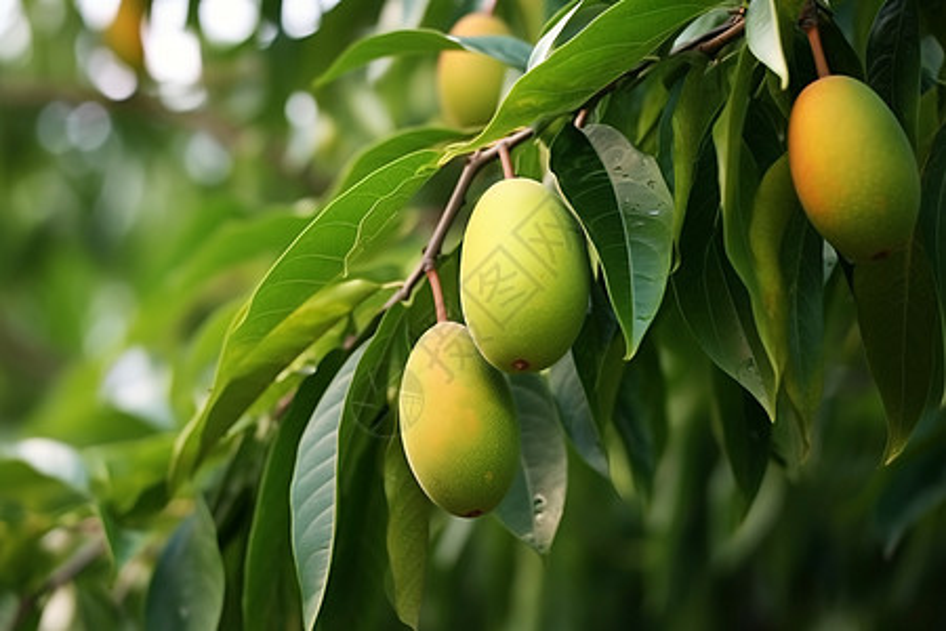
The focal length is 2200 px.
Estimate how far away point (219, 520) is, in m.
1.495
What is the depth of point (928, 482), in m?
1.660
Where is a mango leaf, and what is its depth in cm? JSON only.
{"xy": [303, 297], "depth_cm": 124.7}
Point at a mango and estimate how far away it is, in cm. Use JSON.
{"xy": [524, 276], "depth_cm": 109.5}
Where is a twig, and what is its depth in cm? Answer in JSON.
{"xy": [455, 211], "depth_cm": 122.7}
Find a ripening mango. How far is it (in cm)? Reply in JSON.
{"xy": [457, 423], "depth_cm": 113.5}
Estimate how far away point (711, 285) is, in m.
1.215
